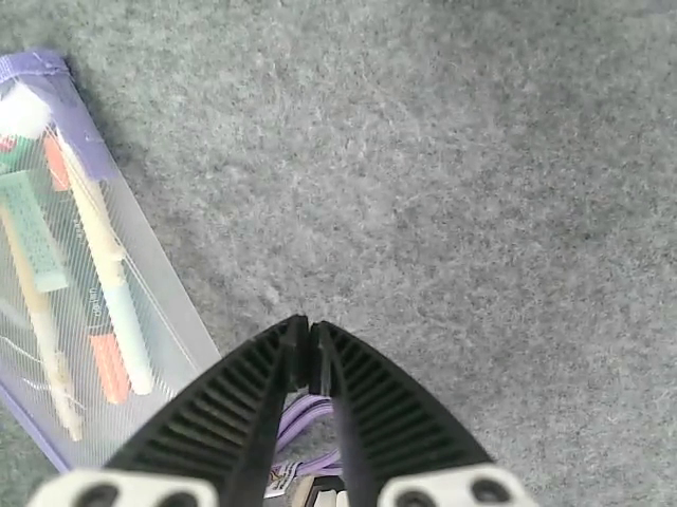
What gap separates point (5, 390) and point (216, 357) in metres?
0.125

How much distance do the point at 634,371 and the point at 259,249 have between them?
0.687ft

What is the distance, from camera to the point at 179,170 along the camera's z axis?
0.779ft

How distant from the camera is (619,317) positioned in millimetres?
249

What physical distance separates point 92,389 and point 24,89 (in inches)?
6.31

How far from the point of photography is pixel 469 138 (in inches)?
9.01

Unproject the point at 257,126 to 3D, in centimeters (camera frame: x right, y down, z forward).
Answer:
(-4.4, -6.2, 23.1)

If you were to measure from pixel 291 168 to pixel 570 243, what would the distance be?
5.69 inches

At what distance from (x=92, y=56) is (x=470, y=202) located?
0.194m

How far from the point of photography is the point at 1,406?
10.80 inches

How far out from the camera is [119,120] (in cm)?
23.3

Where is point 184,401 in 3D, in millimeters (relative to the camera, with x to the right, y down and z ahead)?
(-32, 29, 93)

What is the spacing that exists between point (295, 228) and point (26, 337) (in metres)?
0.162

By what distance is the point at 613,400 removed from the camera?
0.856 ft

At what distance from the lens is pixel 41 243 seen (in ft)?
0.815

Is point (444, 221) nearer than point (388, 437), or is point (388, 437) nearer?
point (388, 437)

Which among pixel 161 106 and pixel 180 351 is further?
pixel 180 351

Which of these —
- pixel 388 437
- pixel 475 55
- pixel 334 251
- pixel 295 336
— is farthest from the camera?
pixel 334 251

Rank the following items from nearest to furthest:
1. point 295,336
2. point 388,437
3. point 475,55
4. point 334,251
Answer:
point 388,437
point 295,336
point 475,55
point 334,251

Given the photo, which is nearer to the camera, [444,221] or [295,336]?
[295,336]

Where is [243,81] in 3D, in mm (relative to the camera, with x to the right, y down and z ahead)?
(-50, -82, 226)

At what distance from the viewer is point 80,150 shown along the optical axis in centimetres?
23.6

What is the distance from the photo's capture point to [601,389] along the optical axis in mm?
259
